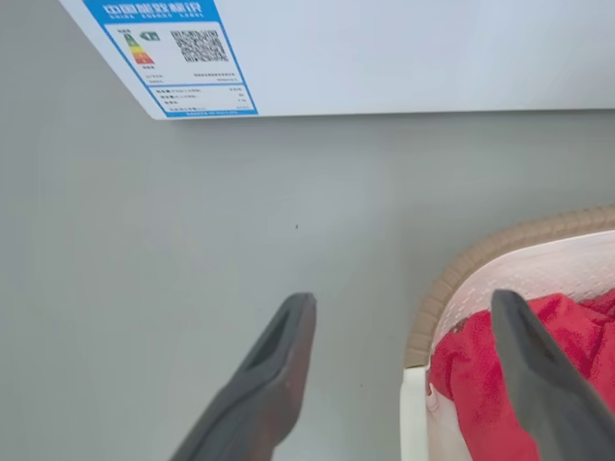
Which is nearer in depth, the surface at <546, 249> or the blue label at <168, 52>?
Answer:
The surface at <546, 249> is the nearer one.
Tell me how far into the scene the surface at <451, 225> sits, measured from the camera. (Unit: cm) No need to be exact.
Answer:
Approximately 32 cm.
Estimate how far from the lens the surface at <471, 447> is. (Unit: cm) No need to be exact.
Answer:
27 cm from the camera.
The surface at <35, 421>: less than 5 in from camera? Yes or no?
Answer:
no
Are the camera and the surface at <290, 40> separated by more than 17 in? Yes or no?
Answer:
no
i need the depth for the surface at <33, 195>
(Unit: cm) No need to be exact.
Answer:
38 cm or so.
